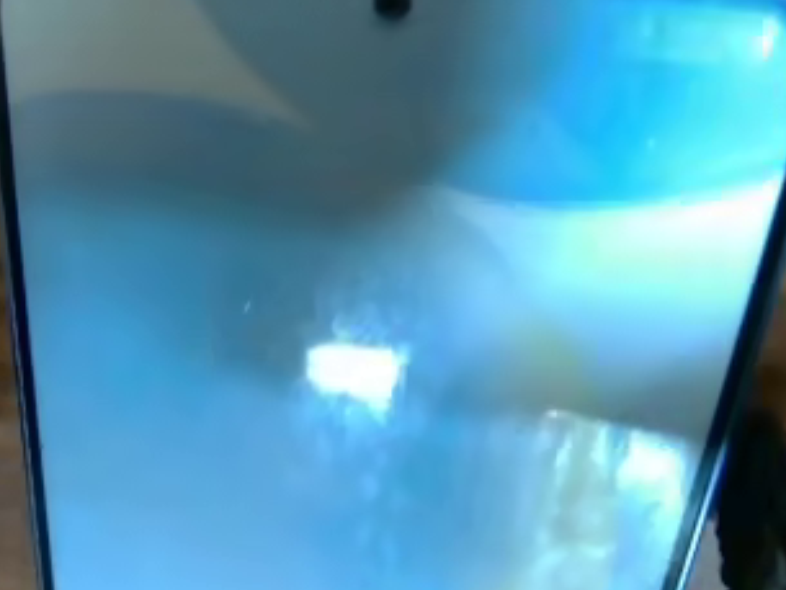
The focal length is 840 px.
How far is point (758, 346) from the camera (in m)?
0.089
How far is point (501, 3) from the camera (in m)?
0.073
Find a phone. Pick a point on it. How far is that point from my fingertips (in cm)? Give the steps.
Where the fingertips would meet: at (344, 467), depth ≈ 9.5 cm
Phone: at (405, 168), depth ≈ 8.0 cm
Forward = object depth - fingertip depth = 8.0 - 9.5 = -1.5 cm
Right of the fingertips ≈ 0.6 cm
Down from the fingertips ≈ -3.4 cm
Straight-line distance = sqrt(forward^2 + right^2 + down^2) = sqrt((-1.5)^2 + 0.6^2 + (-3.4)^2) = 3.8 cm
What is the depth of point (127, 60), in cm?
8.0
